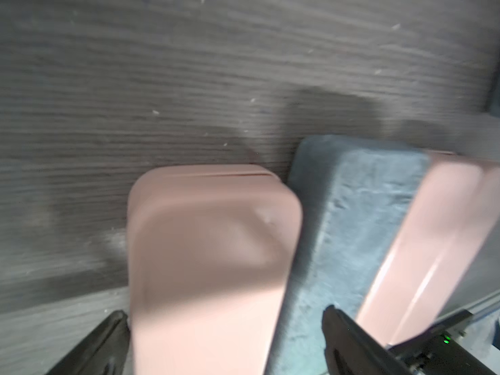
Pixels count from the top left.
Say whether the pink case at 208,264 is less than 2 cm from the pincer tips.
no
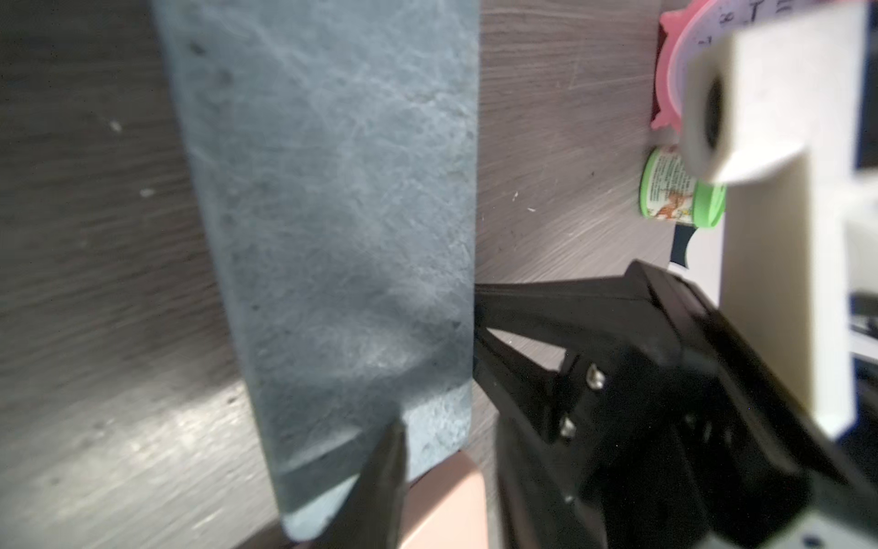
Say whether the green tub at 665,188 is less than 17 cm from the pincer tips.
no
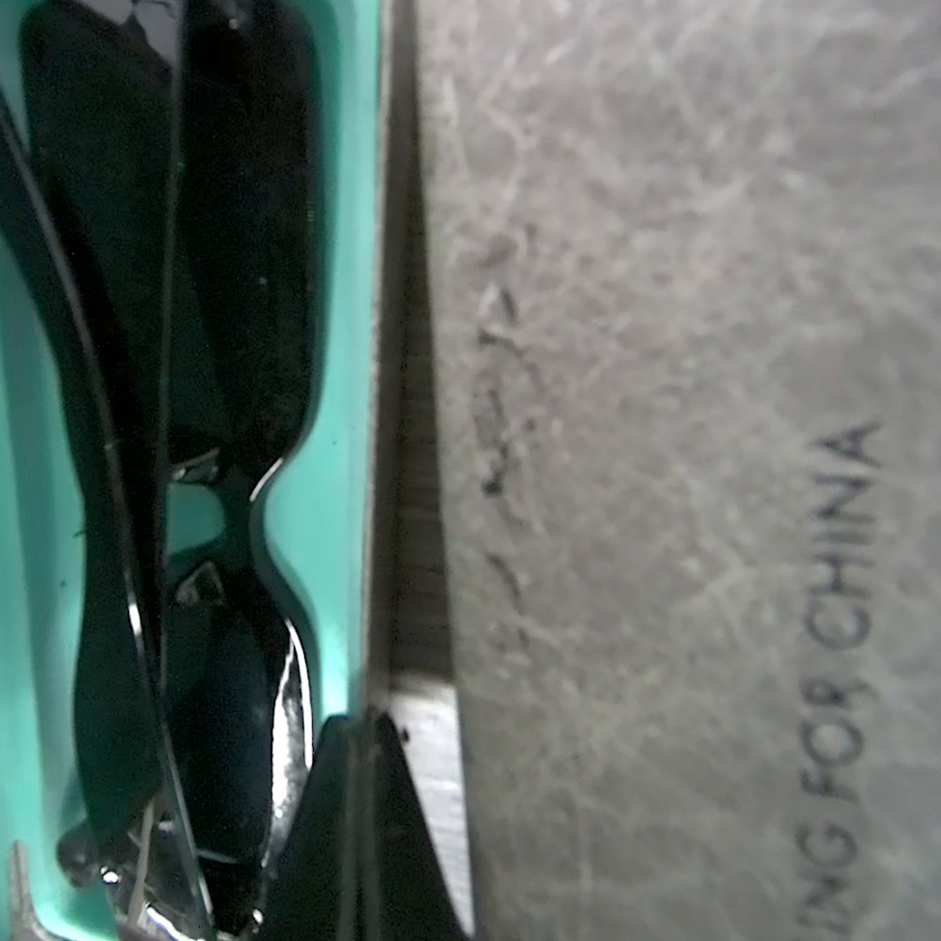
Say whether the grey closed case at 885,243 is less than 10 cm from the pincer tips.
yes
